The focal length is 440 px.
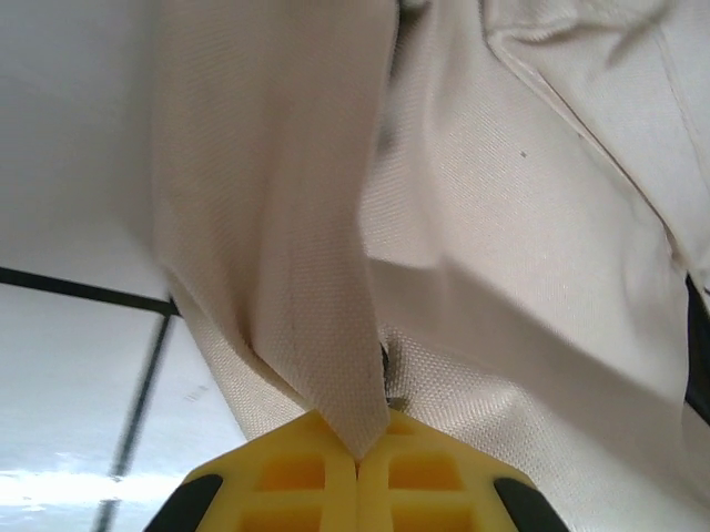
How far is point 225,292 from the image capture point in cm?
12.7

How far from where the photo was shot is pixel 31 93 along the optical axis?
0.105m

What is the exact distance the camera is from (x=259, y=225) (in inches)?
5.13

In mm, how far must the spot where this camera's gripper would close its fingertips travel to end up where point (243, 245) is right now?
64

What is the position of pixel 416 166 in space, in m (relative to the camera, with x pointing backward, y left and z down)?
(-0.154, -0.022, -0.036)

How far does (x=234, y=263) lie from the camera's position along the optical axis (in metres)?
0.128

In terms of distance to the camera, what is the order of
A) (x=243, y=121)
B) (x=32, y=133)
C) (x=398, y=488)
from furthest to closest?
(x=243, y=121), (x=32, y=133), (x=398, y=488)

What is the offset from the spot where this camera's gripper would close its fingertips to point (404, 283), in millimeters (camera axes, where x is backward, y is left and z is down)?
(-58, -16, -29)

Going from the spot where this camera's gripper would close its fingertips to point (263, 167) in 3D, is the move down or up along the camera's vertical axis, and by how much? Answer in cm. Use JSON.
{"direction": "up", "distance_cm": 6.4}

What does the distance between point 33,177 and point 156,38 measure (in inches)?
1.90

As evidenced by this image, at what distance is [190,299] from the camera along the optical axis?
0.128 meters

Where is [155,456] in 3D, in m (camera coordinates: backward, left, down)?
(-0.134, 0.061, 0.058)

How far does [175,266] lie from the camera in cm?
12.1

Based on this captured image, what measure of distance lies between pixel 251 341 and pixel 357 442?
0.203 feet

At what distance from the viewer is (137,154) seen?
11.9 cm

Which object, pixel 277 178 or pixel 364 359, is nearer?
pixel 364 359

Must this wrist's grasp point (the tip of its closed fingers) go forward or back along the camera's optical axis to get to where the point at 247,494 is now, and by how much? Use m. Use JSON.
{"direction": "back", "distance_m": 0.034}

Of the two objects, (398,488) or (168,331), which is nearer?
(398,488)

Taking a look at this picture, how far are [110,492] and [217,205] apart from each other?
0.090 meters

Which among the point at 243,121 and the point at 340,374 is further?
the point at 243,121

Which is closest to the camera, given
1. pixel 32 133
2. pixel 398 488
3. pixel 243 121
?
pixel 398 488

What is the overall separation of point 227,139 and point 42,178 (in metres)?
0.048

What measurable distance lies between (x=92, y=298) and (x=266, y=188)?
57 millimetres

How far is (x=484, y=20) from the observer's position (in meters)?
0.165

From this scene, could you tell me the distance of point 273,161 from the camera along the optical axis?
0.131 meters

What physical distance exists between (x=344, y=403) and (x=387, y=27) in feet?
0.358

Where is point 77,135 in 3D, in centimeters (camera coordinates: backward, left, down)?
(-11.1, 7.0, -3.4)
